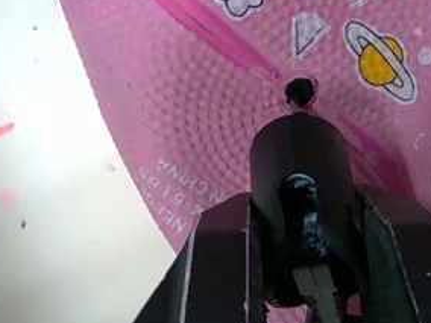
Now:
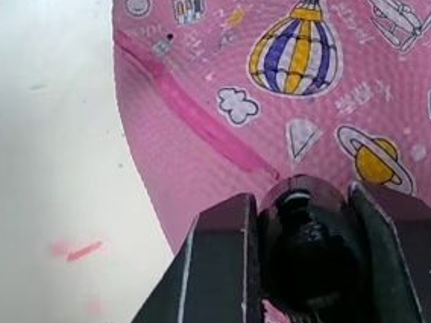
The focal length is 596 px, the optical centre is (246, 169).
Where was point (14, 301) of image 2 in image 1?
out of view
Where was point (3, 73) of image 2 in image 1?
out of view
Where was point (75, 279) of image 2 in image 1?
out of view
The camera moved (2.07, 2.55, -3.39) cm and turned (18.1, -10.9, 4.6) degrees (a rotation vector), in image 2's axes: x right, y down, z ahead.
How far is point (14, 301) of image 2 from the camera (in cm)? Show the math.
In image 1: out of view, so can't triangulate
Depth: about 23.9 cm
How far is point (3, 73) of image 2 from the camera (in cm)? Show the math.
In image 1: out of view, so can't triangulate
Depth: about 31.3 cm
